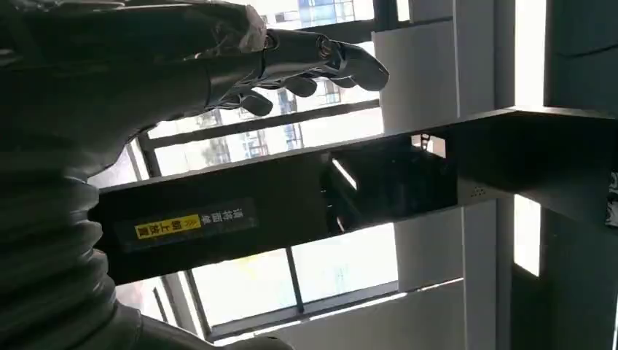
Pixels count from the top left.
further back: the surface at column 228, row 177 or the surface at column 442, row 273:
The surface at column 442, row 273.
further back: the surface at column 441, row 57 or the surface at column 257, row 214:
The surface at column 441, row 57.
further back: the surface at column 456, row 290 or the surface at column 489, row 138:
The surface at column 456, row 290.
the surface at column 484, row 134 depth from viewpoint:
483 mm.
